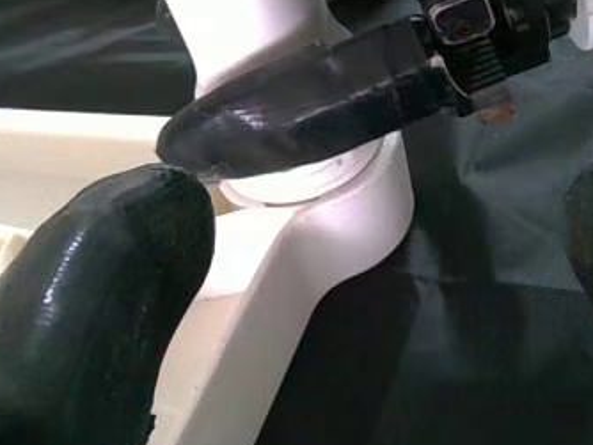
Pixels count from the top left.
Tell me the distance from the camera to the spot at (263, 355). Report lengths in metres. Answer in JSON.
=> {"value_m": 0.187}
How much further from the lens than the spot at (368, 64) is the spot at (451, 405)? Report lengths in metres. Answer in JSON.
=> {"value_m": 0.030}
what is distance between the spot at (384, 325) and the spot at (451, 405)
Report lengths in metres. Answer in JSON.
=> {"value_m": 0.030}
